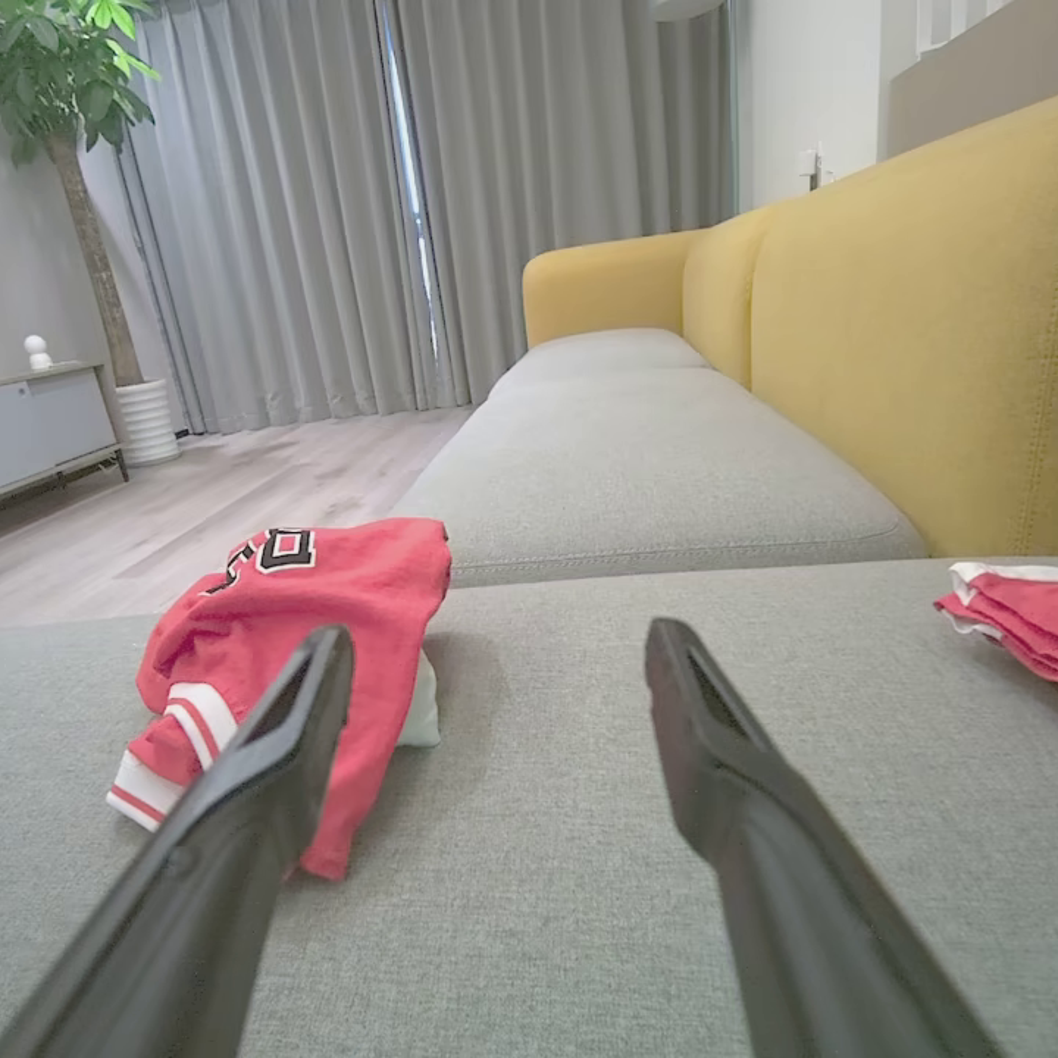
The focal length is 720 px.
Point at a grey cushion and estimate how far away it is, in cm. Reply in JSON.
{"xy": [622, 472], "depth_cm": 78.5}
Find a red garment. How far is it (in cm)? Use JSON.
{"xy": [360, 578], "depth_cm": 32.1}
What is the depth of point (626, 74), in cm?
322.0
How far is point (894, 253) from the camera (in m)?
0.761
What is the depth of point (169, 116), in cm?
351.8
